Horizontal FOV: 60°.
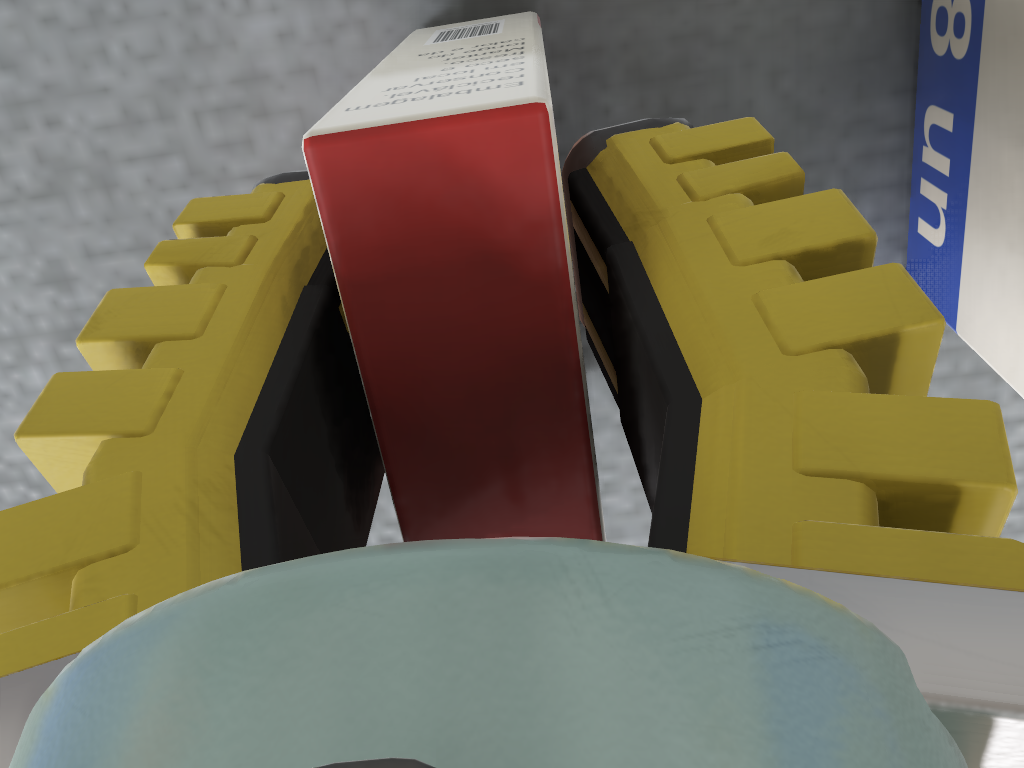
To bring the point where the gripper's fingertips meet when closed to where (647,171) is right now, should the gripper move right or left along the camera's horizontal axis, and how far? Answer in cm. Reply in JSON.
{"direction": "right", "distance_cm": 1.9}

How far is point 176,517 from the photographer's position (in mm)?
75

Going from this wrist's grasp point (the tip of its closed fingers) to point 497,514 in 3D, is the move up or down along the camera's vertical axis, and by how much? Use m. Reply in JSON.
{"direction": "down", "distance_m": 0.027}

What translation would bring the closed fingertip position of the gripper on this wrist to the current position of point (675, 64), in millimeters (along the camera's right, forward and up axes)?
(34, 45, 47)

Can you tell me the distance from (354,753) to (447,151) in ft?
0.185

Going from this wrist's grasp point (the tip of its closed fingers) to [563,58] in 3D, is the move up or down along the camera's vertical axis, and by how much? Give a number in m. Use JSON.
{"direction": "up", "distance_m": 0.048}

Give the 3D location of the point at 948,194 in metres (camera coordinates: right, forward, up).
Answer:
(0.076, 0.154, 0.033)

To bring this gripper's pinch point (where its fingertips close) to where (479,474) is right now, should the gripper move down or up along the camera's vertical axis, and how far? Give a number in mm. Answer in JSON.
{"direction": "down", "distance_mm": 22}

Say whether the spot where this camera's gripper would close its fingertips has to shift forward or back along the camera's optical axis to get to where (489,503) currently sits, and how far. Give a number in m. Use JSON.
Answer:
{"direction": "back", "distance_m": 0.018}

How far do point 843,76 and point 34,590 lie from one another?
0.154 meters

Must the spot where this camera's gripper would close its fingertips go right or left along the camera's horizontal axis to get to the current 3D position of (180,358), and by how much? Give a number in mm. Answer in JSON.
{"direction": "left", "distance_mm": 31}

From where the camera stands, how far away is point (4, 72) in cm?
16.5

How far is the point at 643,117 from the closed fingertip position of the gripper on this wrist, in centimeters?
6.8

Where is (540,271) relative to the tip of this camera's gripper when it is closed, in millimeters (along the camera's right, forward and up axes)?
(6, -31, -1)

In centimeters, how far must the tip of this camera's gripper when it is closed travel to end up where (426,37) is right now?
5.2

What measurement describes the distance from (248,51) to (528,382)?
4.19 inches

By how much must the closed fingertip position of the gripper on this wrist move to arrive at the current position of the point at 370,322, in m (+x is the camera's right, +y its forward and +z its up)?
(-0.011, -0.029, -0.006)

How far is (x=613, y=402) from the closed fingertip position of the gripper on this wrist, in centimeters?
8.4

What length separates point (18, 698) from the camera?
6.2 centimetres

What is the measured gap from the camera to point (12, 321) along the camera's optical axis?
189 mm
